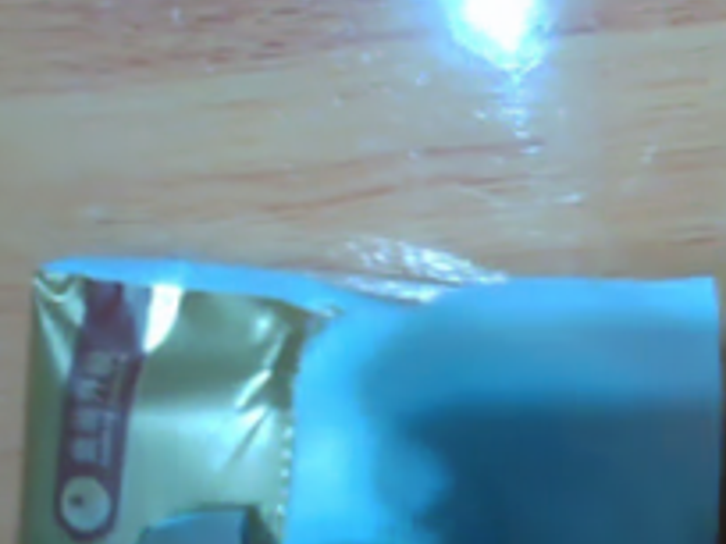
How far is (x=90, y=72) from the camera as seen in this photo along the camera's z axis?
274 millimetres

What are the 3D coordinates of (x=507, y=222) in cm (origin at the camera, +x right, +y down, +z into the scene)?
(2.4, -0.8, 27.2)

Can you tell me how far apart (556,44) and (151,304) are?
0.091m

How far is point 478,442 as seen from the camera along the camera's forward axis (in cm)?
21.2

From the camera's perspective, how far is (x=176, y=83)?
0.897ft

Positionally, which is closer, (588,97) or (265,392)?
(265,392)

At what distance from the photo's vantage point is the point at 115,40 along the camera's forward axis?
27.4 cm

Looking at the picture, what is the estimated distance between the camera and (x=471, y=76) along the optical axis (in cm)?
27.1

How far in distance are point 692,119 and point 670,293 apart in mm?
70

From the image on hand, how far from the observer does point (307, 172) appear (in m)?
0.273

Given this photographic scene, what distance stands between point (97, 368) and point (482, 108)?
87 millimetres

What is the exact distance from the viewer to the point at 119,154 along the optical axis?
275 millimetres

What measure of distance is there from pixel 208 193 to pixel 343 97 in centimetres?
2.8

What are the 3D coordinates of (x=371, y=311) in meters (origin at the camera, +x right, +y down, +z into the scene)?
(0.001, 0.005, 0.213)

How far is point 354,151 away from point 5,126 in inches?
2.40

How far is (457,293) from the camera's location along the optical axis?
212 mm

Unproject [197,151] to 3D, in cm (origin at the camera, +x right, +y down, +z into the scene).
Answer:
(-2.8, -2.1, 27.4)

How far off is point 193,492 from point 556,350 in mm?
52

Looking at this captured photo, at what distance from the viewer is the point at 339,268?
274mm

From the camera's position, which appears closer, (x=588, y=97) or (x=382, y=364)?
(x=382, y=364)
